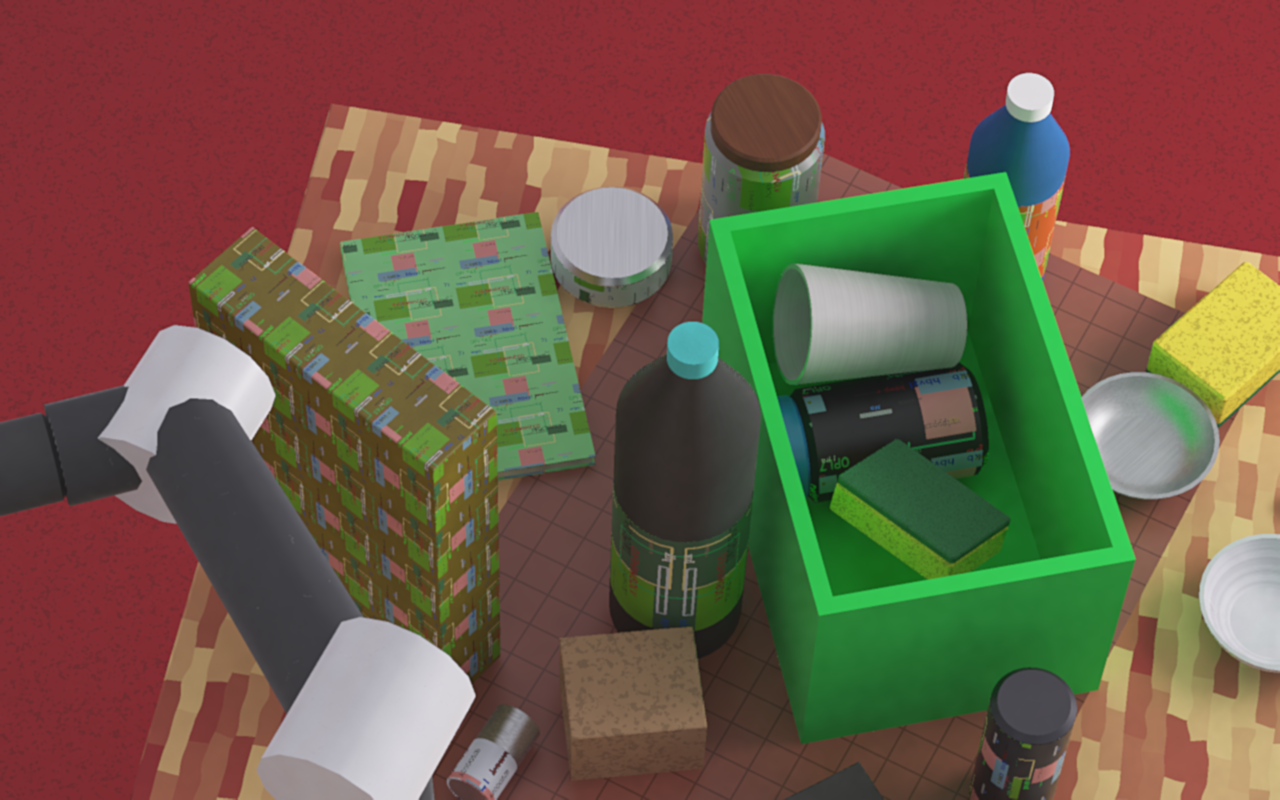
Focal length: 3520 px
depth to the can near 611,247 ... 244 cm
estimated depth of the sponge near 919,512 ... 225 cm
the can near 611,247 to the book near 484,328 dist ... 10 cm
camera depth of the jar near 883,417 ... 232 cm
estimated depth of the book near 484,328 ... 243 cm
closest to lens, the spot at 822,139 or the spot at 41,719 ... The spot at 822,139
the spot at 947,171 camera distance ... 371 cm
camera range to the spot at 421,339 ... 242 cm
